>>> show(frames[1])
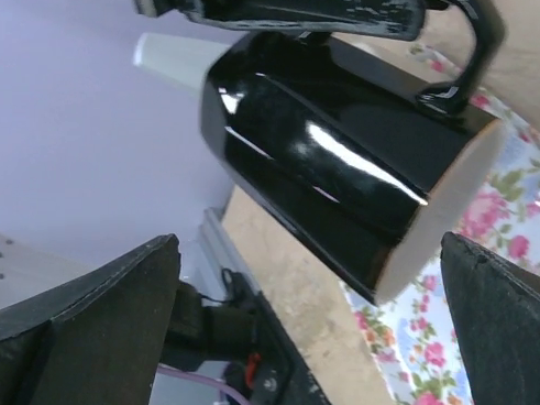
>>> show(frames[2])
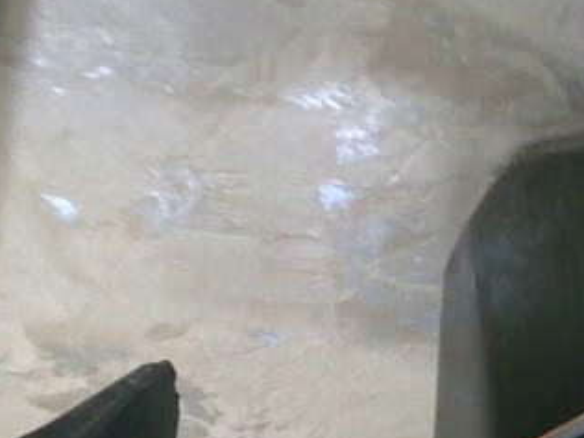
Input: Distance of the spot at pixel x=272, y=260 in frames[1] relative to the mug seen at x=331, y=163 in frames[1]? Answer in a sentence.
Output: My estimate is 45.2 cm.
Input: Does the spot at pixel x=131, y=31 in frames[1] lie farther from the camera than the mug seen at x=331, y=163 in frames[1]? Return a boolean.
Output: true
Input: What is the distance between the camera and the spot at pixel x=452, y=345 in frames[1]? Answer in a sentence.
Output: It's about 33.0 cm away.
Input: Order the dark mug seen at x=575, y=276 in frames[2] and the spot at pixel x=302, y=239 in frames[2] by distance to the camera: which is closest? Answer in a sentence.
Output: The dark mug seen at x=575, y=276 in frames[2] is closer to the camera.
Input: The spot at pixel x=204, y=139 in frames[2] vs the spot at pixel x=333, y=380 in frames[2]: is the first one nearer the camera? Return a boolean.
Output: true
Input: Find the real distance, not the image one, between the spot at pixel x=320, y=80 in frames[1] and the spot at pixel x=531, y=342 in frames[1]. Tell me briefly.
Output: roughly 11.2 cm
